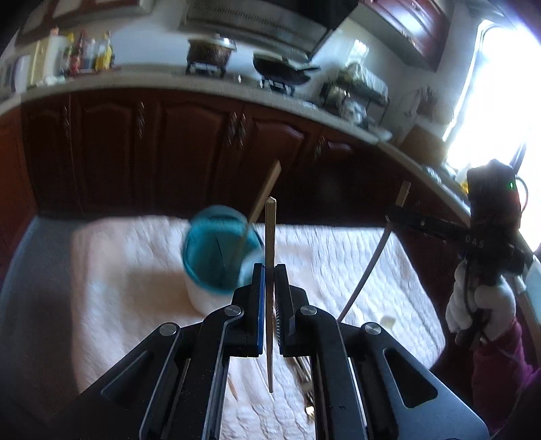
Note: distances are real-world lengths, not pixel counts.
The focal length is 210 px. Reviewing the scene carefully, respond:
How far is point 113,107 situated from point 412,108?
6.558 feet

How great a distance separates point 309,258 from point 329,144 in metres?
0.755

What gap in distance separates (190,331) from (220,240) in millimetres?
253

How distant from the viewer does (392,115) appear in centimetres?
140.4

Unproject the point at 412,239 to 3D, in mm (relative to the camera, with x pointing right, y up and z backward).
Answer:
(686, -83, -820)

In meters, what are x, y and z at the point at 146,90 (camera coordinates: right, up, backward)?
(-0.475, 0.514, -0.592)

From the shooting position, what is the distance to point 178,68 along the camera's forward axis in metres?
0.920

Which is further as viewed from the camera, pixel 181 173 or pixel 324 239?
pixel 181 173

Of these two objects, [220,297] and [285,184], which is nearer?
[220,297]

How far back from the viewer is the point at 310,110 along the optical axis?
0.833 m

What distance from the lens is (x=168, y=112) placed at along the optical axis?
2.266 ft

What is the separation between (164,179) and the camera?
89.4cm

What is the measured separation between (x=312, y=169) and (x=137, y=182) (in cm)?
90.5

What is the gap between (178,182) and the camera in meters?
0.927

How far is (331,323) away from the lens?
7.2cm

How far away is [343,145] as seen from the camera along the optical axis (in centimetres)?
102.3

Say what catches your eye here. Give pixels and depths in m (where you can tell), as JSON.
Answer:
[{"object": "wooden stick", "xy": [264, 193]}, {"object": "thin pale chopstick", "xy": [270, 237], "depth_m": 0.115}, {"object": "pale quilted cloth", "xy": [338, 257], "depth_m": 0.503}]

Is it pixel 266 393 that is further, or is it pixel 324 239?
pixel 324 239
